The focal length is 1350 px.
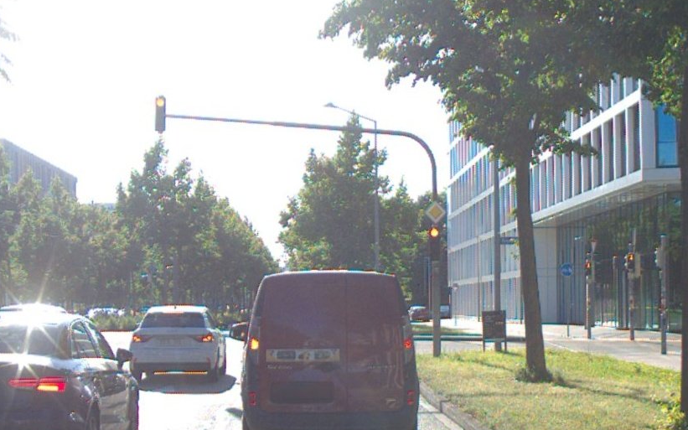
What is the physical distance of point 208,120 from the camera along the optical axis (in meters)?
34.0

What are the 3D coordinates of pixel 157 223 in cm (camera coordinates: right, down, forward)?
(-1095, 49, 7938)

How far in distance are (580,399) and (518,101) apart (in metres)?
6.37

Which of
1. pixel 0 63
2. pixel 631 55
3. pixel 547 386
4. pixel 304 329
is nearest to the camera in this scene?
pixel 304 329

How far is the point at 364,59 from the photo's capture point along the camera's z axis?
25.8 m

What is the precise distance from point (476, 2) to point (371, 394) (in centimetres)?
521

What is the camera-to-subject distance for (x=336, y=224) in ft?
252

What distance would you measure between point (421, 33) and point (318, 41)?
6.49 ft

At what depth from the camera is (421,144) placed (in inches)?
1340

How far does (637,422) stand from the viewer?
15.6m

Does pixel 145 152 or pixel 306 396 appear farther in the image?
pixel 145 152

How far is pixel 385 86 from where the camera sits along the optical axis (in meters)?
22.8

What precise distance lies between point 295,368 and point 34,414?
119 inches

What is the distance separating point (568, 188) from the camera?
78.5m

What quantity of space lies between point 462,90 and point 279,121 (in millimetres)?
9618

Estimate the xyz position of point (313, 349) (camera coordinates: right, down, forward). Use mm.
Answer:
(-286, 1215, 12820)

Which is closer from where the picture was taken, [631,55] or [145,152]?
[631,55]

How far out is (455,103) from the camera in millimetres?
25131

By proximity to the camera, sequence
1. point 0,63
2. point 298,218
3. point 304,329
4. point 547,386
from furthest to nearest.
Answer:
1. point 298,218
2. point 0,63
3. point 547,386
4. point 304,329

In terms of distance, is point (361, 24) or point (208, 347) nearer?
point (361, 24)

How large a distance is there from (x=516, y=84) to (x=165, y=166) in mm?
57067

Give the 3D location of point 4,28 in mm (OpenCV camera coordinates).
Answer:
(-5905, -3086, 23798)

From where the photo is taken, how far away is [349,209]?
77253 millimetres
